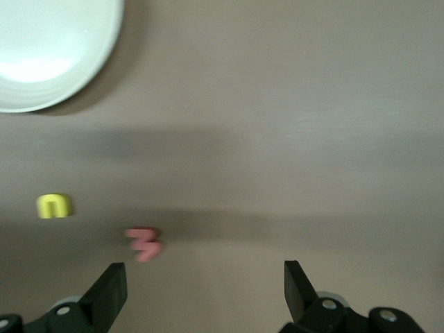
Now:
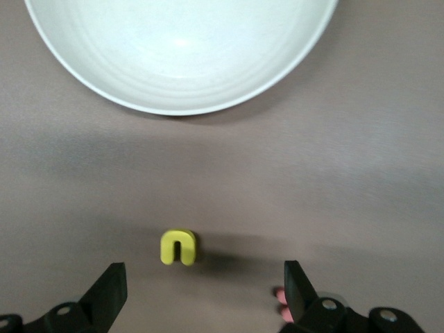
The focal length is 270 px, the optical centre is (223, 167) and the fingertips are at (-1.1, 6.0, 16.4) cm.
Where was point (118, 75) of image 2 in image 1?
out of view
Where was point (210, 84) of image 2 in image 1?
[52, 85]
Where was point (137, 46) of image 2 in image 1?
out of view
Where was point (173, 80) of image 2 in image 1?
[27, 84]
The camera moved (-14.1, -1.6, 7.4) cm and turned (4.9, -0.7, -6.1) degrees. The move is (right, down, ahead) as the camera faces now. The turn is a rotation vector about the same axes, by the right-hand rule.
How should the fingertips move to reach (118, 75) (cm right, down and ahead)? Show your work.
Same point in image 1: out of view, so can't triangulate
Estimated depth ≈ 18.1 cm
Right of the camera = (x − centre x) × depth ÷ focal length = (118 − 223) × 18.1 ÷ 270 = -7.0 cm
Down from the camera = (y − centre y) × depth ÷ focal length = (75 − 167) × 18.1 ÷ 270 = -6.2 cm
From the fingertips = (right, down, depth) − fingertips = (-7.0, -6.2, 18.1) − (-1.1, 6.0, 16.4) = (-5.9, -12.2, 1.7) cm
If I closed now, would that point be between the fingertips? no
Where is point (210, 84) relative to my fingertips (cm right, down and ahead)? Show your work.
Same point in image 1: (52, 85)
Lens distortion: small
Without the rotation = (52, 85) rotated by (-4.9, 0.7, 6.1) degrees = (69, 93)
Disparity in x = 69 − 210 = -141 px
Pixels from centre = 69 − 223 = -154 px
Depth = (focal length × move right − pixels from centre × move ahead) ÷ disparity = (270 × (-14.1) − (-154) × 7.4) ÷ (-141) = (-3807 − (-1139.6)) ÷ (-141) = -2667.4 ÷ (-141) = 18.9 cm
Right of the camera = (x − centre x) × depth ÷ focal length = (210 − 223) × 18.9 ÷ 270 = -0.9 cm
Down from the camera = (y − centre y) × depth ÷ focal length = (84 − 167) × 18.9 ÷ 270 = -5.8 cm
From the fingertips = (right, down, depth) − fingertips = (-0.9, -5.8, 18.9) − (-1.1, 6.0, 16.4) = (0.2, -11.8, 2.5) cm
If I closed now, would that point be between the fingertips? no
